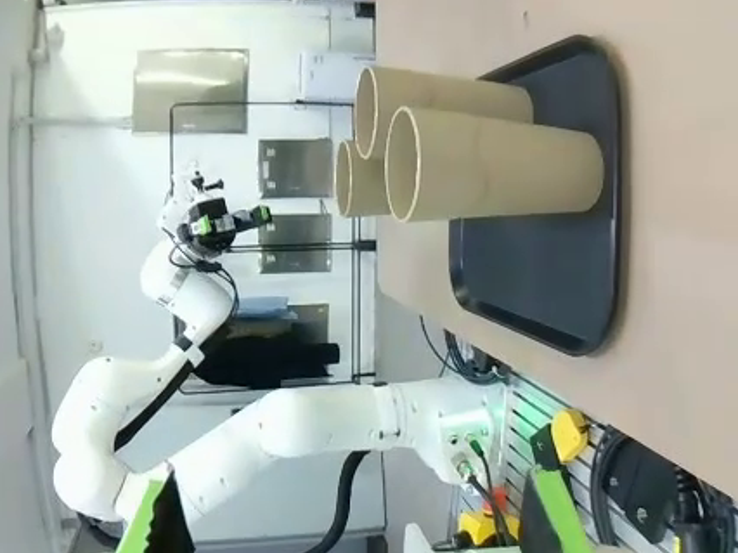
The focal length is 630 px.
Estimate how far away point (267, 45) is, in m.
4.082
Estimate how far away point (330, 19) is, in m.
4.126
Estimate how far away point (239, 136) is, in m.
4.119
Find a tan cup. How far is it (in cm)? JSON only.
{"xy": [458, 165], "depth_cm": 42.1}
